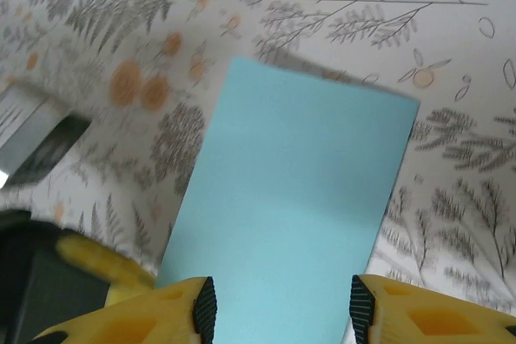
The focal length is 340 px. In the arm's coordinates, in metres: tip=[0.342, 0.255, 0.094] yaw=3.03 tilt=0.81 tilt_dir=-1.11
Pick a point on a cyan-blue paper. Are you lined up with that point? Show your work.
Cyan-blue paper: at (291, 183)
Going straight down, the gripper lands at: (366, 267)
Offset right in the image ≈ -0.034 m
Offset up in the image ≈ 0.042 m
Image right, in the arm's axes = (cos(yaw), sin(yaw)) = (cos(3.03), sin(3.03)) = (-0.994, 0.111)
Image up, in the arm's axes = (-sin(yaw), cos(yaw)) = (-0.111, -0.994)
Move = offset right * image right + offset up * image up = -0.034 * (-0.994, 0.111) + 0.042 * (-0.111, -0.994) = (0.029, -0.046) m
Target = tip + move = (0.342, 0.255) + (0.029, -0.046) = (0.371, 0.209) m
Distance to move = sqrt(0.029^2 + (-0.046)^2) = 0.054 m
Lined up (within 0.02 m)? 0.054 >= 0.02, so no
